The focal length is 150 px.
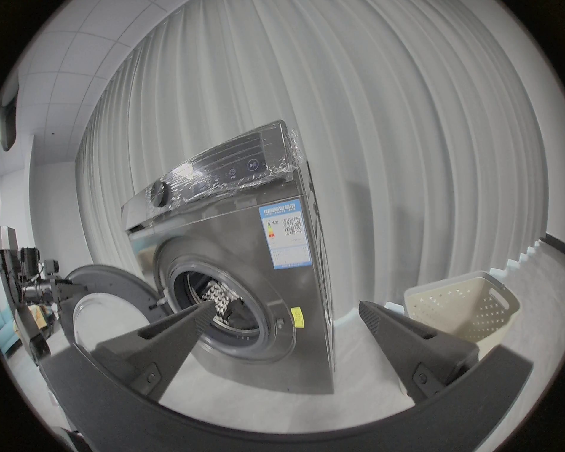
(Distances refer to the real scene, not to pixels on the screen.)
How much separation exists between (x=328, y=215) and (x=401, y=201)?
344 mm

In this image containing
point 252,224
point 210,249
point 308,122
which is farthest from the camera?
point 308,122

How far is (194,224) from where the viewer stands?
29.2cm

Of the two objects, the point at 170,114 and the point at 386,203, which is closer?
the point at 386,203

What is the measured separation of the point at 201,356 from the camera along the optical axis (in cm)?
48.3

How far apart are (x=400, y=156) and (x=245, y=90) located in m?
0.77

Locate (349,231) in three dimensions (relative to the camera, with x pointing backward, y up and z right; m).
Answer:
(-0.685, -0.025, 0.312)

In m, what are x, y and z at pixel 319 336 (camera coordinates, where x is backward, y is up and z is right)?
(-0.295, -0.248, 0.083)

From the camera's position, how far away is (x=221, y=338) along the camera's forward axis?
17.19 inches

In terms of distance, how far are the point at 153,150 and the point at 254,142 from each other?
40.83 inches

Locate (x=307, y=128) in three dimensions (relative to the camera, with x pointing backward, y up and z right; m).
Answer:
(-0.564, 0.401, 0.102)

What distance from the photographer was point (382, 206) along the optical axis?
58.7 centimetres

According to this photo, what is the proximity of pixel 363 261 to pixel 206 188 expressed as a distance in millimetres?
715

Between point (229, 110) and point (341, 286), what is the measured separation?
3.639 feet

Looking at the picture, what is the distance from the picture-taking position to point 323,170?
609mm

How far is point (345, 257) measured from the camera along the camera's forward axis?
70.0 cm

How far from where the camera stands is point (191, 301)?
1.526 feet

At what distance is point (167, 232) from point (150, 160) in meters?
0.90

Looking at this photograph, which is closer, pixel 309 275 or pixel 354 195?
pixel 309 275

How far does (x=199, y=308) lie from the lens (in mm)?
80

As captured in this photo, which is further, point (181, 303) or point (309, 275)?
point (181, 303)

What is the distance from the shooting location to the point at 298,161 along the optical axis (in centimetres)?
23.1

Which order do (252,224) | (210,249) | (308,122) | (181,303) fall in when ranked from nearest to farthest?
(252,224) → (210,249) → (181,303) → (308,122)
